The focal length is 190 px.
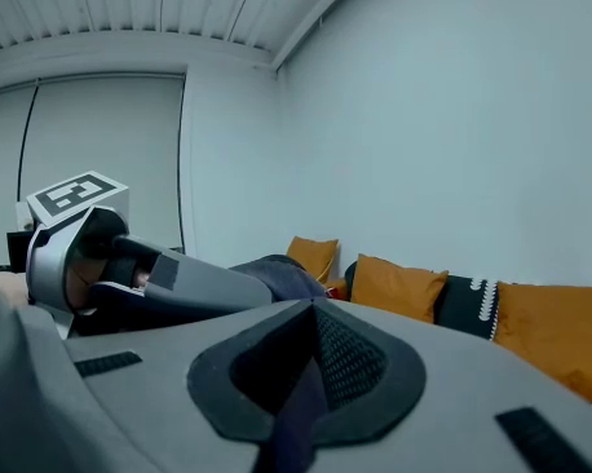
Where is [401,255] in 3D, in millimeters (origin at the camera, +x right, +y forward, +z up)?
(607, 1053, -124)

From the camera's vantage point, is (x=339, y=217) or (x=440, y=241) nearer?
(x=440, y=241)

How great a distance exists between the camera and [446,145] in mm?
712

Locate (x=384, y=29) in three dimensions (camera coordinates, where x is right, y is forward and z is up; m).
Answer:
(0.559, 0.755, 1.327)

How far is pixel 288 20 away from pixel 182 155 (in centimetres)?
171.4

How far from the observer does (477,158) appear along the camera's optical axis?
1.987 ft

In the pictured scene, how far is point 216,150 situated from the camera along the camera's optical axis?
1.674m

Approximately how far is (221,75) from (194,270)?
7.646ft

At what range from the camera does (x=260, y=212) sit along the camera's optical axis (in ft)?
6.326

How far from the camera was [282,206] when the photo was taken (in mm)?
2033

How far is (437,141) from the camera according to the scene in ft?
2.443

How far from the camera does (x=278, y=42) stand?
153.6 cm

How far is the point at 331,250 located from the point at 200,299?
139.4 centimetres

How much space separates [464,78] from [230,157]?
73.85 inches

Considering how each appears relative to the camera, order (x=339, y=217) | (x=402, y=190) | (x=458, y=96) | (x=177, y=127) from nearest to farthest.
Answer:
(x=458, y=96)
(x=402, y=190)
(x=339, y=217)
(x=177, y=127)

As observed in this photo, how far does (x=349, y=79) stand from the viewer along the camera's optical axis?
3.660ft

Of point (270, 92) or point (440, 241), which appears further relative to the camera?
point (270, 92)
